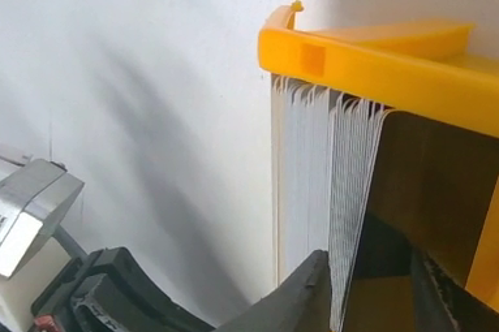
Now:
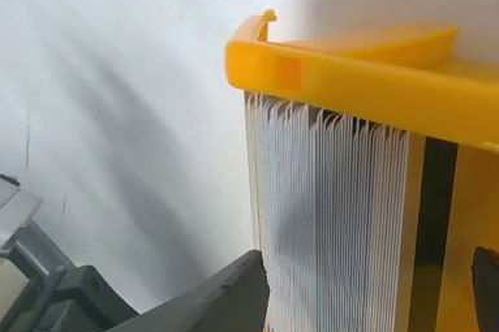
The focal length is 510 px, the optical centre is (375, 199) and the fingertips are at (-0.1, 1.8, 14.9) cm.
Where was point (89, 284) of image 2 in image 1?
[121, 263]
